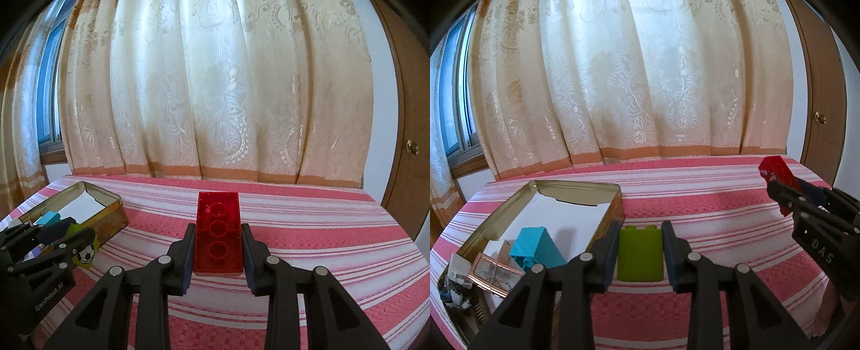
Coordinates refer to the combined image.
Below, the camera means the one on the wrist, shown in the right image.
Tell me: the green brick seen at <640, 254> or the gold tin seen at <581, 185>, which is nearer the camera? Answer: the green brick
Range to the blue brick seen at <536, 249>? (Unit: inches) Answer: approximately 4.5 in
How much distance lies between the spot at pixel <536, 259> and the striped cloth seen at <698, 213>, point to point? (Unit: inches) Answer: approximately 8.9 in
